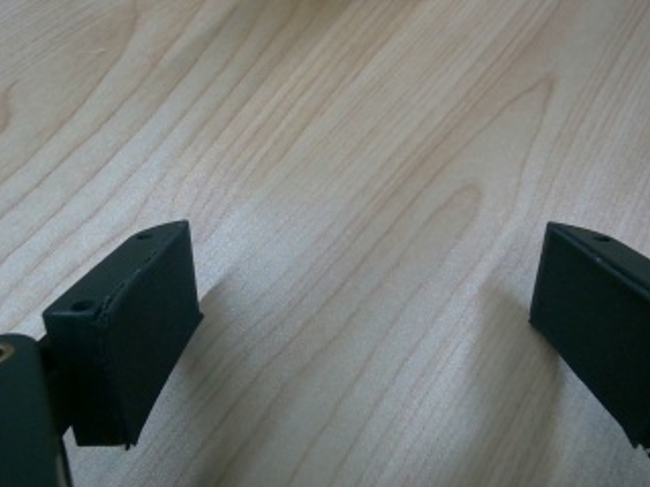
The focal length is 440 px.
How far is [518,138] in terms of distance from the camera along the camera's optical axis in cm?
12.4

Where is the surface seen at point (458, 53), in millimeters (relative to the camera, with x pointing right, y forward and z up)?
(42, 139, 60)

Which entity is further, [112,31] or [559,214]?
[112,31]

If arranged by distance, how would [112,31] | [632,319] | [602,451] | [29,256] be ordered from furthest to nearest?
[112,31], [29,256], [602,451], [632,319]

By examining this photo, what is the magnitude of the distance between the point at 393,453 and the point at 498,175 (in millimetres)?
76

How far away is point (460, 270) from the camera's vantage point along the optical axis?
10.6 cm

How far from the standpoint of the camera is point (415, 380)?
95mm

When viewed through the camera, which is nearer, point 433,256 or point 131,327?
point 131,327

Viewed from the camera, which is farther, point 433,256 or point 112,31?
point 112,31

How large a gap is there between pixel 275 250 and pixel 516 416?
65 mm

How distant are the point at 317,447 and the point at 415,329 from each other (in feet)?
0.108

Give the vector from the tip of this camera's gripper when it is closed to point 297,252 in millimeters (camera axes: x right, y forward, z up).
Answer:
(-17, -4, 5)

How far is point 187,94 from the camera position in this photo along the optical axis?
13.3 cm

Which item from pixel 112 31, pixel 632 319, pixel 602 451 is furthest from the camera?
pixel 112 31

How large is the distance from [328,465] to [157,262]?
0.052 meters

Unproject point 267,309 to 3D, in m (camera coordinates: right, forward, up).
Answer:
(-0.013, 0.103, -0.015)

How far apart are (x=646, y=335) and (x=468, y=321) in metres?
0.040

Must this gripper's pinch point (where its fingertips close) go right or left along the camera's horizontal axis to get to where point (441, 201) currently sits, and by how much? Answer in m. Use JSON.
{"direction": "right", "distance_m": 0.020}

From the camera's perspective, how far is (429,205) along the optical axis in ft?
0.376

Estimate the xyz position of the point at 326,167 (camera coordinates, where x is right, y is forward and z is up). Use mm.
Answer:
(0, 120, 21)

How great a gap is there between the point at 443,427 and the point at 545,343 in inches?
1.19

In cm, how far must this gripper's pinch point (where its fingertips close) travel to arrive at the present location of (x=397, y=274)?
1.0

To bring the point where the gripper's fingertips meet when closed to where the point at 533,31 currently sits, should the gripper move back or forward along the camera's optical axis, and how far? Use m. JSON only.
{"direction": "forward", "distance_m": 0.030}

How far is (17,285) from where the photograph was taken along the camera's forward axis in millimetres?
106

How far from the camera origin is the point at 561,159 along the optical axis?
121 mm

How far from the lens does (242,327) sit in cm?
10.1

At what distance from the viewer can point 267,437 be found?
0.091 metres
